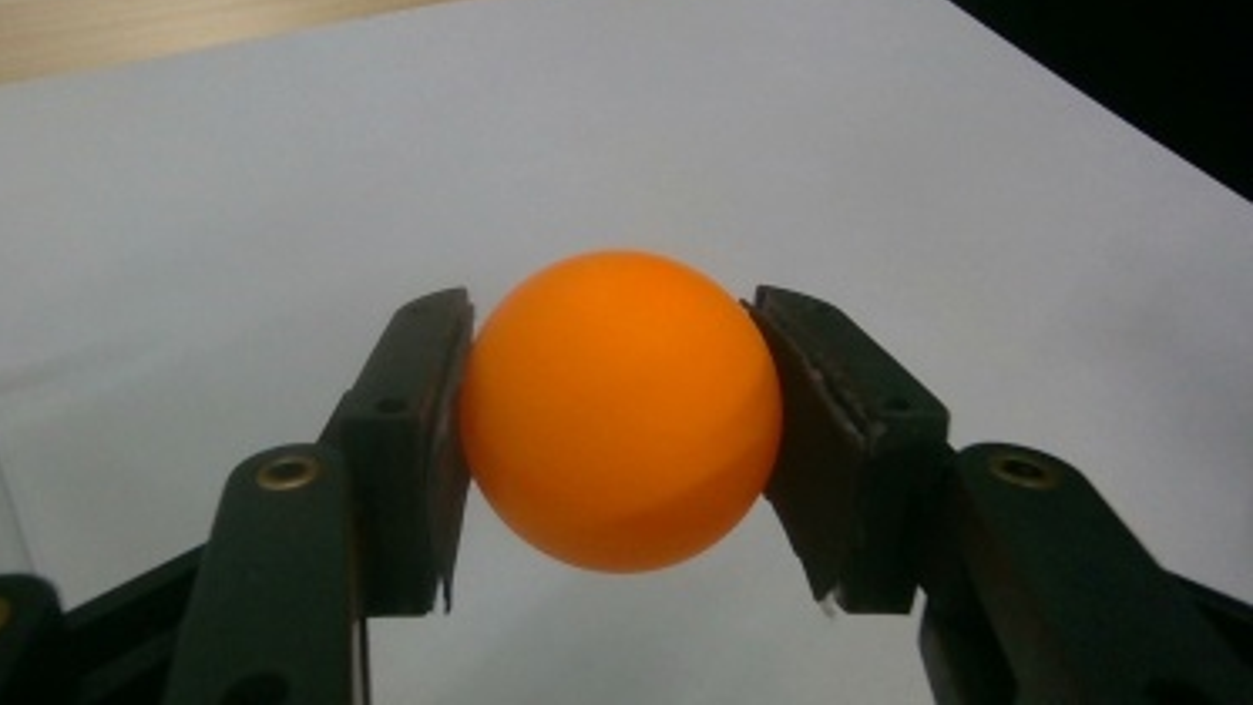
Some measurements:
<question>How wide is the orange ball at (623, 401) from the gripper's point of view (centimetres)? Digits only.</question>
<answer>3.4</answer>
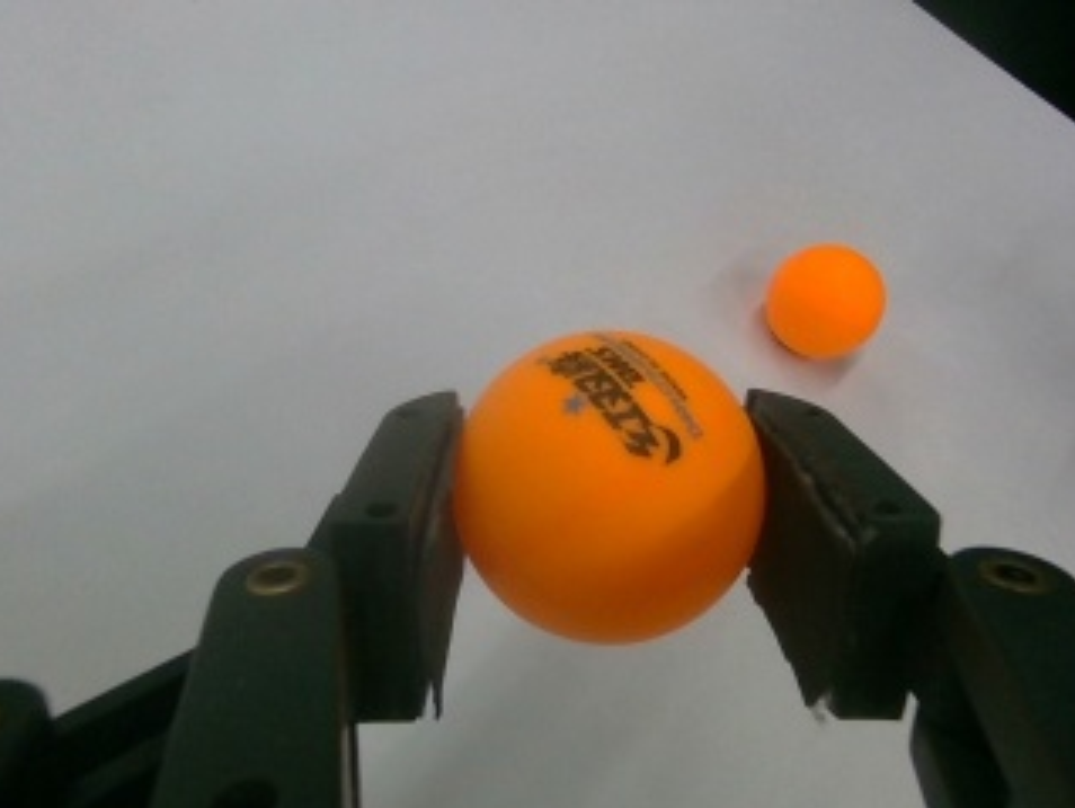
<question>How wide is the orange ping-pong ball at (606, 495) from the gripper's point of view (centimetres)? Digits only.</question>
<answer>3.3</answer>
